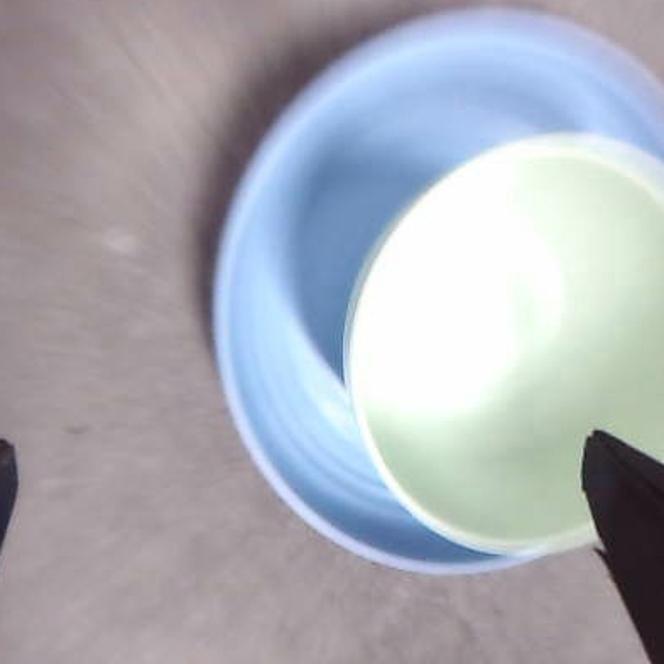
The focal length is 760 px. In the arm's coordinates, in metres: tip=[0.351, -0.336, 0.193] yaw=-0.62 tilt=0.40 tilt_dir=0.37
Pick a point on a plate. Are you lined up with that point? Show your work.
Plate: pixel (308, 255)
Where the gripper would land: (216, 350)
Offset right in the image ≈ 0.035 m
Offset up in the image ≈ 0.032 m
Image right, in the arm's axes = (cos(yaw), sin(yaw)) = (cos(-0.62), sin(-0.62)) = (0.814, -0.581)
Image up, in the arm's axes = (-sin(yaw), cos(yaw)) = (0.581, 0.814)
Move = offset right · image right + offset up · image up = 0.035 · (0.814, -0.581) + 0.032 · (0.581, 0.814) = (0.047, 0.006) m
Goal = tip + move = (0.351, -0.336) + (0.047, 0.006) = (0.398, -0.330) m
Distance to move = √(0.047² + 0.006²) = 0.047 m
Lined up (within 0.02 m)? 0.047 ≥ 0.02, so no
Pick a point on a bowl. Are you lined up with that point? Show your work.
Bowl: pixel (538, 340)
Where the gripper would land: (216, 350)
Offset right in the image ≈ 0.129 m
Offset up in the image ≈ -0.003 m
Image right, in the arm's axes = (cos(yaw), sin(yaw)) = (cos(-0.62), sin(-0.62)) = (0.814, -0.581)
Image up, in the arm's axes = (-sin(yaw), cos(yaw)) = (0.581, 0.814)
Move = offset right · image right + offset up · image up = 0.129 · (0.814, -0.581) + (-0.003) · (0.581, 0.814) = (0.103, -0.077) m
Goal = tip + move = (0.351, -0.336) + (0.103, -0.077) = (0.454, -0.413) m
Distance to move = √(0.103² + (-0.077)²) = 0.129 m
Lined up (within 0.02 m)? 0.129 ≥ 0.02, so no
